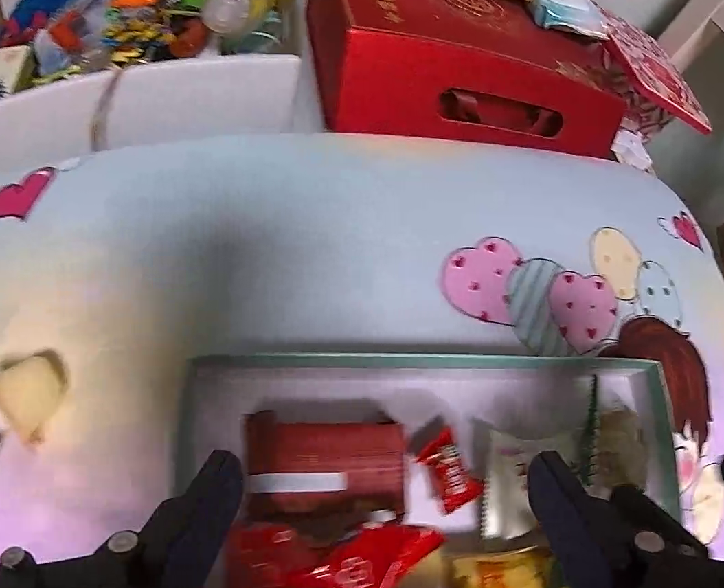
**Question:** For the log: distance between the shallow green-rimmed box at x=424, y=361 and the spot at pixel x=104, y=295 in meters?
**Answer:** 0.179

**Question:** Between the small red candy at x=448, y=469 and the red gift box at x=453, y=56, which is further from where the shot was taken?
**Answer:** red gift box

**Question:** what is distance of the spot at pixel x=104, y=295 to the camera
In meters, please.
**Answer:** 0.205

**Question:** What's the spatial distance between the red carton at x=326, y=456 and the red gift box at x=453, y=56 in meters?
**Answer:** 0.329

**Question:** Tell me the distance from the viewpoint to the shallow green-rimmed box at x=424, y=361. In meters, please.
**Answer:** 0.205

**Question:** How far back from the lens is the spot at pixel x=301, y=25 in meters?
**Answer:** 0.291

